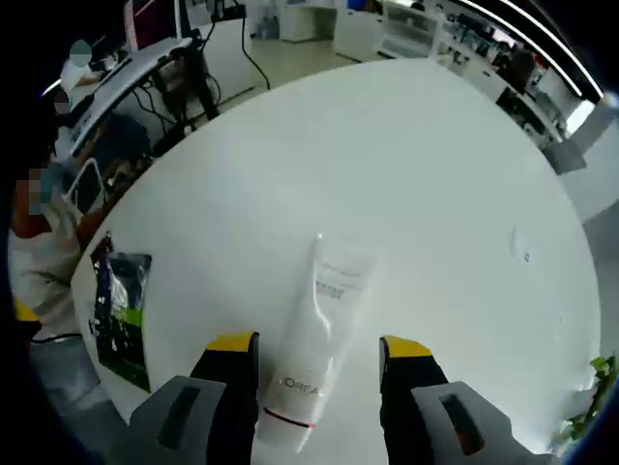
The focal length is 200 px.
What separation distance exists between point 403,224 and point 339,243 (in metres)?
0.071

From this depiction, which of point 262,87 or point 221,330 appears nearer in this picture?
point 221,330

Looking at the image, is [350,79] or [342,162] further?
[350,79]

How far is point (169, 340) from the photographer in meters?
0.143

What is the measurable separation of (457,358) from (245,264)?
0.235 meters

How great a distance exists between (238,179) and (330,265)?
0.445 feet

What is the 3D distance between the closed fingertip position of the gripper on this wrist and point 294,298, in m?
0.053

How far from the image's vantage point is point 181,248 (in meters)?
0.175

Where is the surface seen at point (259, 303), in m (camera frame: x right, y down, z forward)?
(-0.053, 0.053, 0.164)

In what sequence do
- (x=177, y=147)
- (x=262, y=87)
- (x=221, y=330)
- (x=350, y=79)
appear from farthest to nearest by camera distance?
(x=262, y=87) > (x=350, y=79) > (x=177, y=147) > (x=221, y=330)

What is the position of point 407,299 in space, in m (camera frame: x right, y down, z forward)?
(0.079, 0.053, 0.173)

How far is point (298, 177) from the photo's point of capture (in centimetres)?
20.9

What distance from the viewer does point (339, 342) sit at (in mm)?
158

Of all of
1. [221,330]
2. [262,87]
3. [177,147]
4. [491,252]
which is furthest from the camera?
[262,87]

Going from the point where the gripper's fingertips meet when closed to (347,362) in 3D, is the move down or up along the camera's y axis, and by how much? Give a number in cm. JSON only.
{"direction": "down", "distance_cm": 4.7}

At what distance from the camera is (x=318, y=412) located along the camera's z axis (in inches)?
4.60

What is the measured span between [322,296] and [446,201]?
7.19 inches

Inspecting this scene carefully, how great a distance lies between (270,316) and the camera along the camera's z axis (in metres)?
0.162

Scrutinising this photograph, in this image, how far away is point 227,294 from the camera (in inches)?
6.49

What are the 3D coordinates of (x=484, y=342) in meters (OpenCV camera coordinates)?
(0.186, 0.115, 0.158)

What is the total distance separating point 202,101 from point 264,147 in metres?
0.432

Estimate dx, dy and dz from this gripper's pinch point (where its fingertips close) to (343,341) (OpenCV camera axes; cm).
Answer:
(0.7, 2.8, 3.0)

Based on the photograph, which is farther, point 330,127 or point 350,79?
point 350,79

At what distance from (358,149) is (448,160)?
0.456ft

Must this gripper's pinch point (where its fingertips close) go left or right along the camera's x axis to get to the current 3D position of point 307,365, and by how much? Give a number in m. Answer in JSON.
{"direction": "left", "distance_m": 0.023}

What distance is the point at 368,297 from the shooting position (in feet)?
0.564

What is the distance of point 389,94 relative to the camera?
0.287 metres
